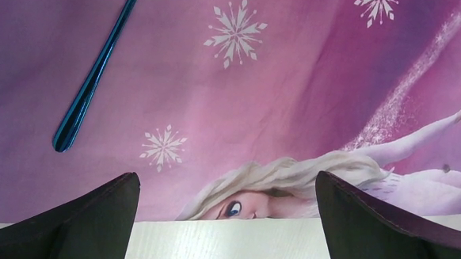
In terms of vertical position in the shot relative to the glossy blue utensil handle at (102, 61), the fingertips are further down.
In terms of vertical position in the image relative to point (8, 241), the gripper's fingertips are further up.
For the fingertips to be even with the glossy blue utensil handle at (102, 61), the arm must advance 76 millimetres.
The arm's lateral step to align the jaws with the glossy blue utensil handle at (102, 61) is 76 millimetres left.
